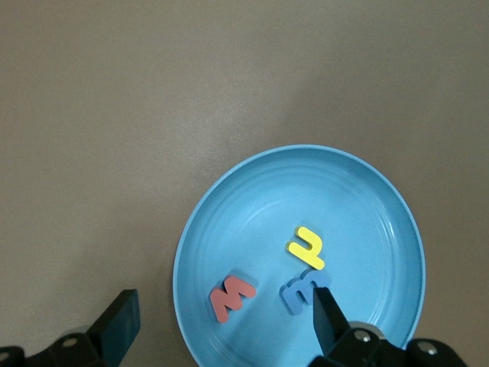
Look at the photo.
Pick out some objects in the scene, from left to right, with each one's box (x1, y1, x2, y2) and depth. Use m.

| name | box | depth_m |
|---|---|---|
| blue plate | [173, 145, 426, 367] | 0.248 |
| red letter | [210, 275, 256, 323] | 0.224 |
| blue letter | [280, 269, 331, 315] | 0.236 |
| yellow letter | [287, 226, 325, 270] | 0.234 |

